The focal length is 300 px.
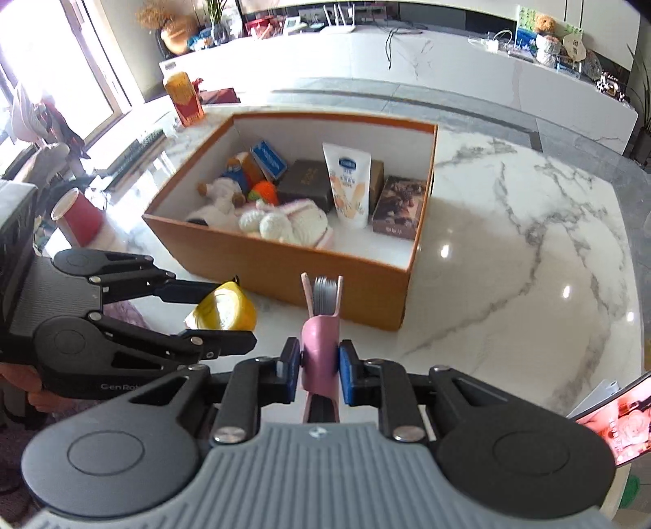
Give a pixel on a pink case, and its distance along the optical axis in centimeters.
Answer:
(320, 337), 12.7 centimeters

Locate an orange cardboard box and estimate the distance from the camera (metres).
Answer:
(284, 265), 0.271 metres

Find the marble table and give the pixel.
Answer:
[508, 243]

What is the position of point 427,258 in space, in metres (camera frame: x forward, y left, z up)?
(0.354, -0.128, 0.018)

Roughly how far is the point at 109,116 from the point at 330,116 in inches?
112.94

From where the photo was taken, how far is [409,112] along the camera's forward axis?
1.283 metres

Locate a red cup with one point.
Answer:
(79, 217)

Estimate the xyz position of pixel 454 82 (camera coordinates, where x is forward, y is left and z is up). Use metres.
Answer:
(1.309, -0.728, 1.045)

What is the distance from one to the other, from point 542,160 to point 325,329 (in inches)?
22.02

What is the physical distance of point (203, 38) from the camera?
167.9 centimetres

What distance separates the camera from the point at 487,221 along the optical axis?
37.0 centimetres

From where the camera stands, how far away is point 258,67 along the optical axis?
5.655 ft

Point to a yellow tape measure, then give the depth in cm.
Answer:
(226, 311), 20.3 cm

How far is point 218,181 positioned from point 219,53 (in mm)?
2053

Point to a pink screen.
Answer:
[622, 419]

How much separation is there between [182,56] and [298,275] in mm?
2559

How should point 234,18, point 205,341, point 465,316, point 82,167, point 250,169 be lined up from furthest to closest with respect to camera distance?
1. point 234,18
2. point 82,167
3. point 250,169
4. point 465,316
5. point 205,341

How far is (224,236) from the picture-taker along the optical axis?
267 millimetres

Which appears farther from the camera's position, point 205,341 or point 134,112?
point 134,112

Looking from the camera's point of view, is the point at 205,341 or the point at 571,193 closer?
the point at 205,341

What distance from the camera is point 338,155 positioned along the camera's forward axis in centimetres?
31.9

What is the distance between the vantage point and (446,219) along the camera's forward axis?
38.2cm

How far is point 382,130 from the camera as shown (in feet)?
1.138
